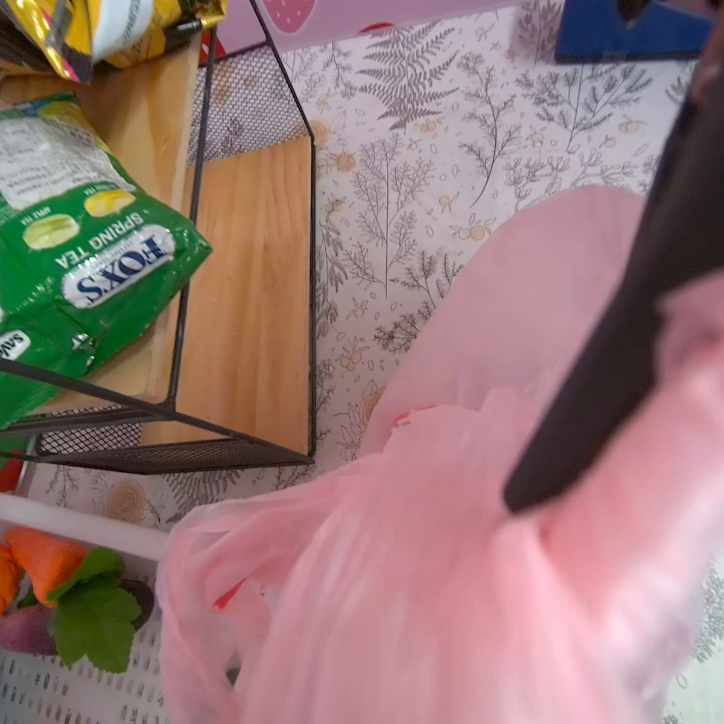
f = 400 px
If one sentence says the carrot @ <44, 554> is not left of centre and another says the carrot @ <44, 554> is not right of centre, which sentence is correct, the second or the first?
The second

In normalised coordinates running from -1 at the left edge to +1 at the right edge, is the carrot @ <44, 554>'s horizontal coordinate negative or positive?
Negative

